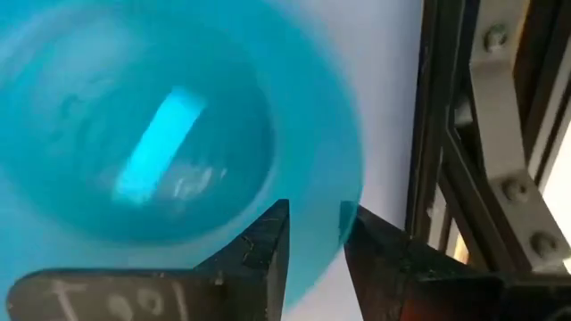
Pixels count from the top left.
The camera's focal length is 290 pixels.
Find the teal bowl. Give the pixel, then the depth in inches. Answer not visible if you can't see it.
(134,134), 5.4 inches
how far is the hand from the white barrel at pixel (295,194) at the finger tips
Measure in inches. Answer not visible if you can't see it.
not visible
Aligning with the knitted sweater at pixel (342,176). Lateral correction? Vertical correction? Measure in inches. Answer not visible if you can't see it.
not visible
